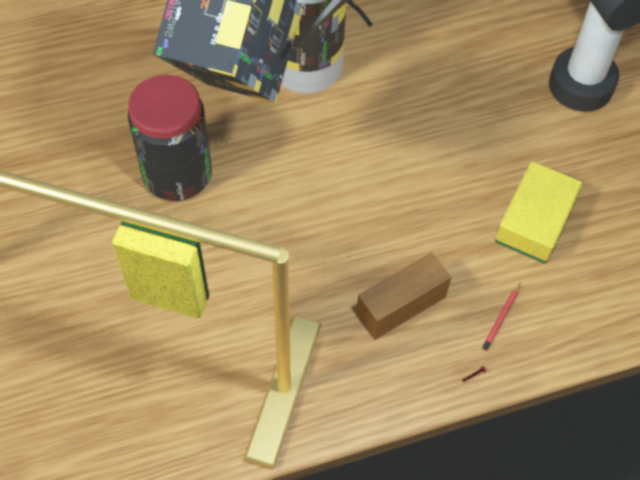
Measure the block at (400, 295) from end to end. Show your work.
True size ≈ 10.2 cm
Endpoints: (360, 320), (445, 269)
Apparent size = √((445 - 360)² + (320 - 269)²) = 99 px
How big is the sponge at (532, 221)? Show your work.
True size ≈ 10.0 cm
Endpoints: (519, 252), (556, 171)
Apparent size = √((556 - 519)² + (252 - 171)²) = 89 px
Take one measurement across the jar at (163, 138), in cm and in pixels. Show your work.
True size ≈ 7.7 cm
Endpoints: (134, 144), (206, 130)
Apparent size = √((206 - 134)² + (144 - 130)²) = 73 px
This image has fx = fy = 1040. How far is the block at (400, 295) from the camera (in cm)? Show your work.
Distance = focal length × true size / apparent size = 1040 × 10.2 / 99 = 107.2 cm
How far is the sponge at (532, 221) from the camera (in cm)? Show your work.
Distance = focal length × true size / apparent size = 1040 × 10.0 / 89 = 116.9 cm
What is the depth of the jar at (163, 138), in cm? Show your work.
Distance = focal length × true size / apparent size = 1040 × 7.7 / 73 = 109.7 cm
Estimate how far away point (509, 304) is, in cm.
110.1
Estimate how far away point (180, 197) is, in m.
1.152
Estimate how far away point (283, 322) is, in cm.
89.4
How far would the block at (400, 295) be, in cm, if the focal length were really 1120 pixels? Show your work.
Distance = focal length × true size / apparent size = 1120 × 10.2 / 99 = 115.4 cm
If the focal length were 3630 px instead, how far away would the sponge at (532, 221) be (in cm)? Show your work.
Distance = focal length × true size / apparent size = 3630 × 10.0 / 89 = 407.9 cm
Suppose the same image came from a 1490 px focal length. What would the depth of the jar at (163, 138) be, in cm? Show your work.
Distance = focal length × true size / apparent size = 1490 × 7.7 / 73 = 157.2 cm
